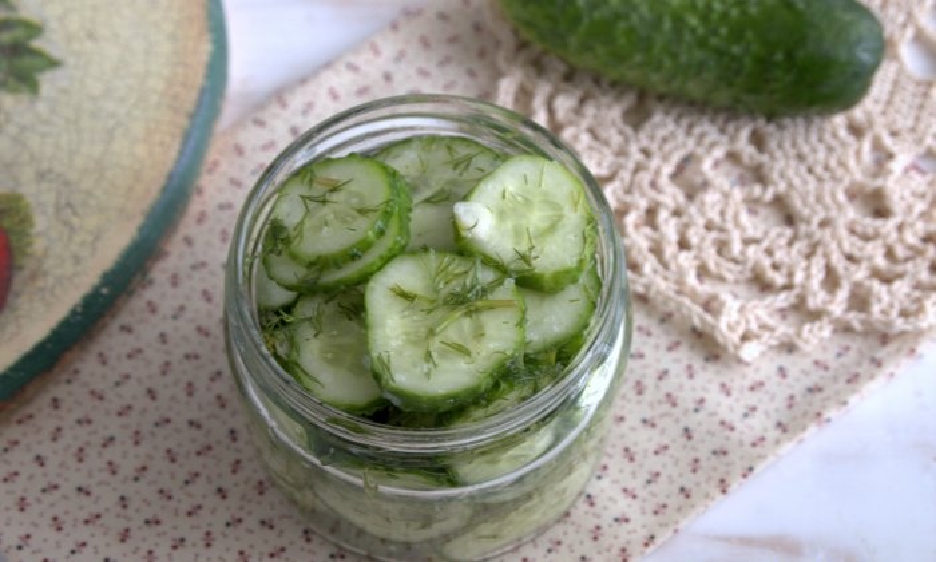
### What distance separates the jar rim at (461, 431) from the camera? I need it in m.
~0.366 metres

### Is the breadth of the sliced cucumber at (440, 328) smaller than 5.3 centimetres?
Yep

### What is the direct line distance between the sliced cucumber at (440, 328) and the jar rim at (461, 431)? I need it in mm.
~21 millimetres

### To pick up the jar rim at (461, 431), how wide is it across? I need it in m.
~0.085 metres

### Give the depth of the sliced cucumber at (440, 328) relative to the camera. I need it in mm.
~367 millimetres

